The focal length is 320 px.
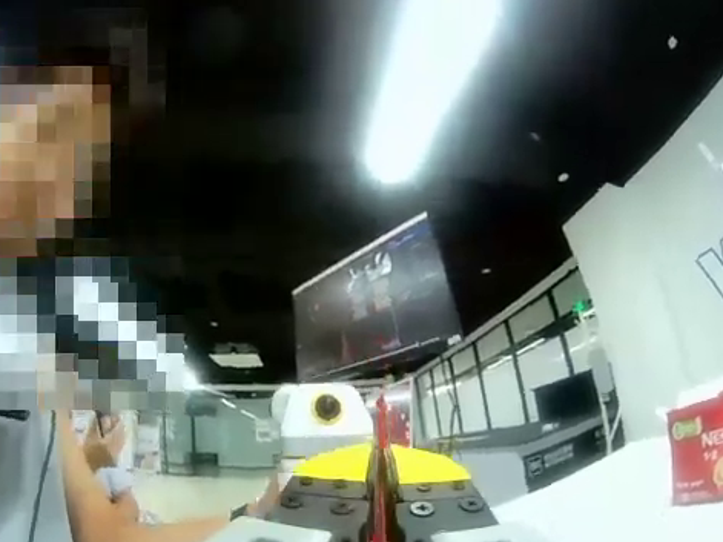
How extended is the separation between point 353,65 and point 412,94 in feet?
1.200

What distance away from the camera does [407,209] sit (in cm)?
255.1

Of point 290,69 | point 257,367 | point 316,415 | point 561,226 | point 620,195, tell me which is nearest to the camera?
point 316,415

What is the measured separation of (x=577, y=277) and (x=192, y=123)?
406.2cm

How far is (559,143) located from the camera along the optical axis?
194.3 cm

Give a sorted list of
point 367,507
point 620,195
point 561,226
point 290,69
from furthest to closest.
point 561,226, point 620,195, point 290,69, point 367,507

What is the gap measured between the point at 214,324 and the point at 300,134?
2.980 m

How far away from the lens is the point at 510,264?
335.0 cm

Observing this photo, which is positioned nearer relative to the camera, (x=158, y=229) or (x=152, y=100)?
(x=152, y=100)

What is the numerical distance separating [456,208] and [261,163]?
1.558 meters

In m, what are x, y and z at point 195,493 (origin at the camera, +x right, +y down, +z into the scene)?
(-2.305, 2.922, 3.195)

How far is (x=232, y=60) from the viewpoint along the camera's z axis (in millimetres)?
1419

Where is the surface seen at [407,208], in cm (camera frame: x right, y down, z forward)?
(36.1, -50.2, 253.9)

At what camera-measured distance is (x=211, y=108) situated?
5.427 feet

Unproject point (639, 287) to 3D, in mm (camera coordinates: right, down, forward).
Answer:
(2190, 89, 1880)

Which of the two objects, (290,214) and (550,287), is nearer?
(290,214)

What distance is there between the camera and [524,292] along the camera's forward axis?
12.853ft

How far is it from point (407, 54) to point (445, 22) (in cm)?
26.2

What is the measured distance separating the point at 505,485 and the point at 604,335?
4.961ft

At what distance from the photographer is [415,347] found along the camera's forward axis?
74.7cm

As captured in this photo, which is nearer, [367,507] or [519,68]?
[367,507]

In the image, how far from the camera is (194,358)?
496.1 centimetres

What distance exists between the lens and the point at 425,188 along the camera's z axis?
2.373 metres
